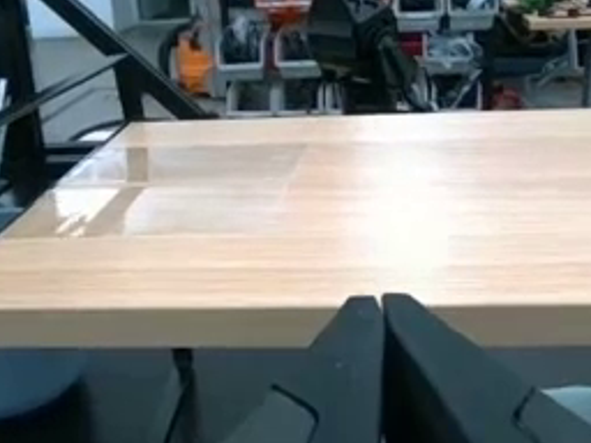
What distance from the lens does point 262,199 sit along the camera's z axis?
267 millimetres

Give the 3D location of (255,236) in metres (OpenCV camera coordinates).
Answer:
(-0.013, 0.005, 0.237)

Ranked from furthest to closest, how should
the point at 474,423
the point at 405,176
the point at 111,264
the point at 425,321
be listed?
the point at 405,176 → the point at 111,264 → the point at 425,321 → the point at 474,423

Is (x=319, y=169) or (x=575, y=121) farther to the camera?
(x=575, y=121)

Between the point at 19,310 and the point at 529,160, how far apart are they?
7.73 inches

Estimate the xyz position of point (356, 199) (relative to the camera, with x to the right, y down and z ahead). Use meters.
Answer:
(0.021, -0.008, 0.262)

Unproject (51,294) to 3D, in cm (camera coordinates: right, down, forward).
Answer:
(-6.8, 2.0, 20.9)

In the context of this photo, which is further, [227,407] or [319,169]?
[227,407]

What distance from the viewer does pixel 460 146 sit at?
315 millimetres

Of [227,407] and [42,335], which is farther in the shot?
[227,407]

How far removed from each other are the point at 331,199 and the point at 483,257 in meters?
0.066

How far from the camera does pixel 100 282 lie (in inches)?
8.39

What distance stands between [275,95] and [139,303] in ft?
7.268

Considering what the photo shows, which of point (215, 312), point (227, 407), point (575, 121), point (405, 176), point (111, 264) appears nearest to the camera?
point (215, 312)

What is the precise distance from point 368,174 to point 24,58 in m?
0.579

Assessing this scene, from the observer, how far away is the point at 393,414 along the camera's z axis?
89 mm

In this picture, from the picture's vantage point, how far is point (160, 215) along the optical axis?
0.258m

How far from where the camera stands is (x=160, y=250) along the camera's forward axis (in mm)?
231

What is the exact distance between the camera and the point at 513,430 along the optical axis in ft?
0.216

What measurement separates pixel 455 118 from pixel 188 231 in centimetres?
17.0

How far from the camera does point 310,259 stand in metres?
0.220

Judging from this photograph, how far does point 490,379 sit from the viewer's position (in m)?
0.076
